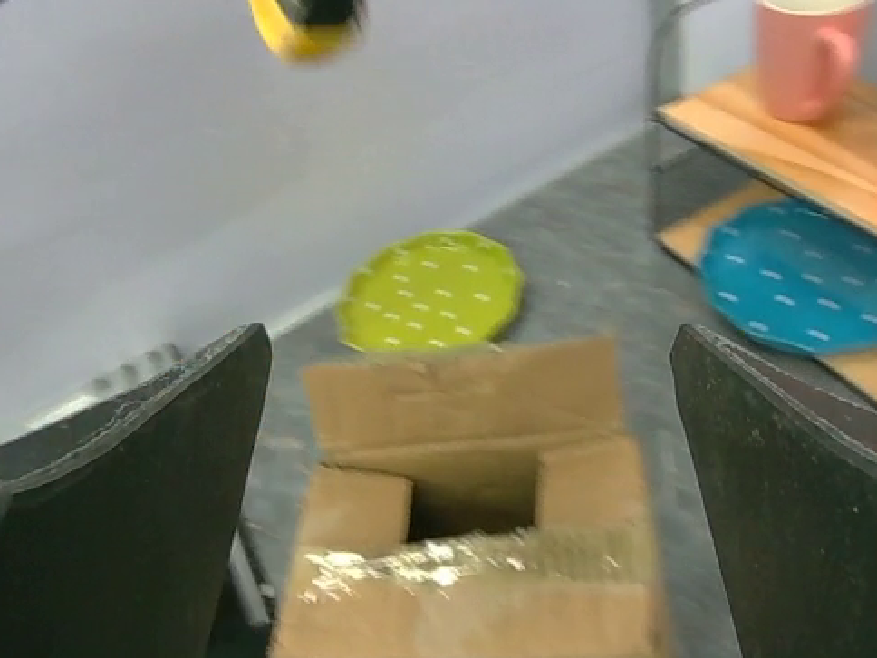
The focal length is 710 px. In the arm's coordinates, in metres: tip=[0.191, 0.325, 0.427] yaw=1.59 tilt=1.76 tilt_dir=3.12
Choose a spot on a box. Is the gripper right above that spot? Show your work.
Box: pixel (477, 541)
Going straight down, the gripper lands at: (471, 343)
Gap right in the picture ≈ -0.036 m
Gap up in the picture ≈ 0.064 m, ignoring height (the point only appears below the landing spot because of the viewpoint)
Picture right, in the arm's axes = (cos(yaw), sin(yaw)) = (cos(1.59), sin(1.59)) = (-0.019, 1.000)
Picture up, in the arm's axes = (-sin(yaw), cos(yaw)) = (-1.000, -0.019)
Move = gap right * picture right + gap up * picture up = -0.036 * (-0.019, 1.000) + 0.064 * (-1.000, -0.019) = (-0.063, -0.037) m
New position = tip + move = (0.191, 0.325) + (-0.063, -0.037) = (0.128, 0.288) m
Distance to move = sqrt((-0.063)^2 + (-0.037)^2) = 0.073 m
Lined up (within 0.02 m)? 0.073 >= 0.02, so no
